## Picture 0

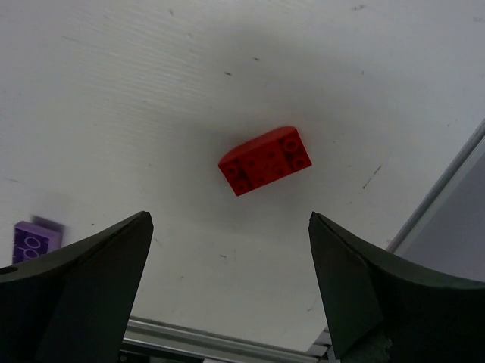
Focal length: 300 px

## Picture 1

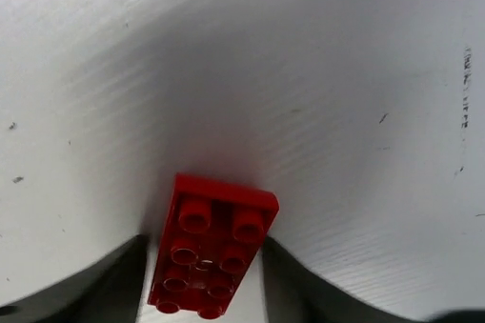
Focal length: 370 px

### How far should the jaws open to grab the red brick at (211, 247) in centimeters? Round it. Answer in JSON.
{"result_cm": 3}

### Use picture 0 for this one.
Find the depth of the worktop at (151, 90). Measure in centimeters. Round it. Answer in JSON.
{"result_cm": 22}

